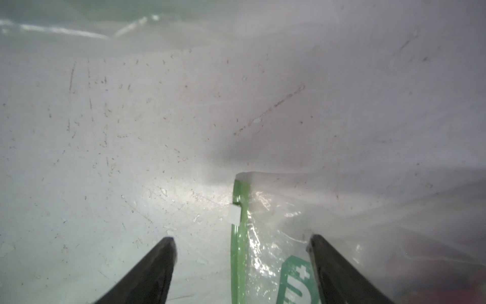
how far is the green zip strip away from the gripper tips
(in inches) 1.6 inches
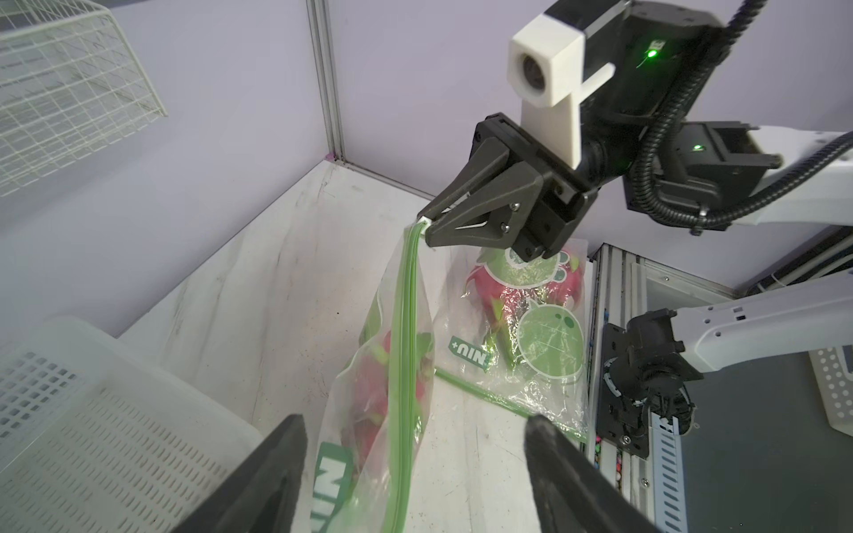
how far is the bag at (511, 319) away from the gripper tips
(in inches) 16.4 inches
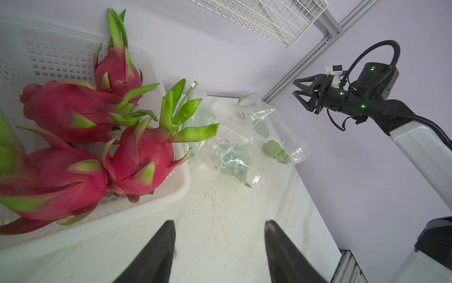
how far is the magenta dragon fruit at (79, 112) away from the gripper tips
(in inches) 11.5 inches
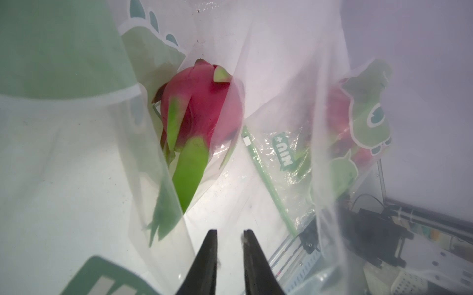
how far is the green zip strip away from the gripper tips
(in inches) 8.5 inches
